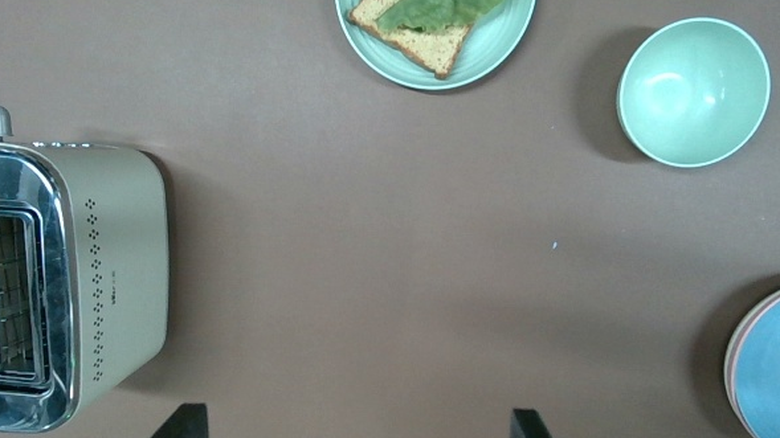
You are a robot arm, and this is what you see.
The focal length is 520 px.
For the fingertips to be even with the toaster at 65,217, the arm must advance 252mm.
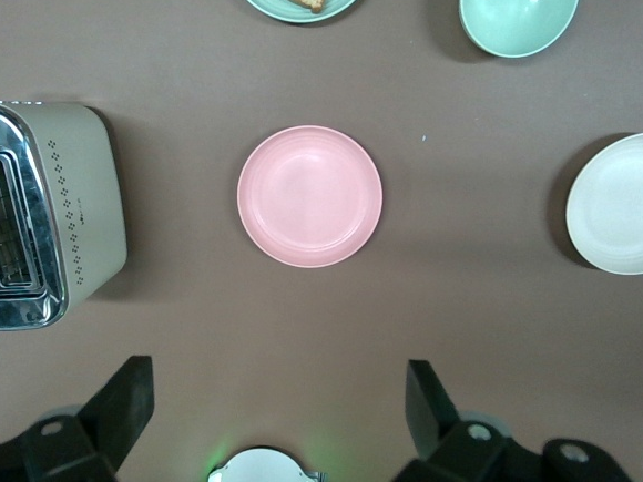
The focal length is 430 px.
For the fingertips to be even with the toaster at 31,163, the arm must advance 278mm.
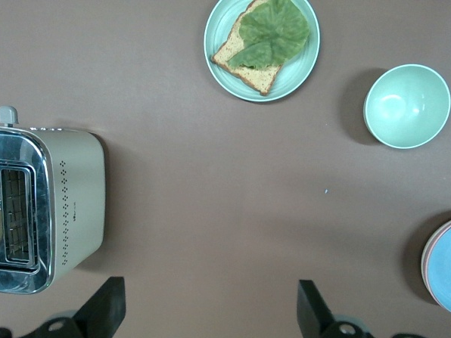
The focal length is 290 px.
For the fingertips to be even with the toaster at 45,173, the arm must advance 248mm.
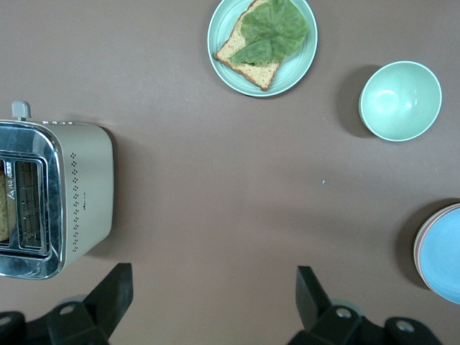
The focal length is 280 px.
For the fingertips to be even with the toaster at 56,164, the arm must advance 248mm.
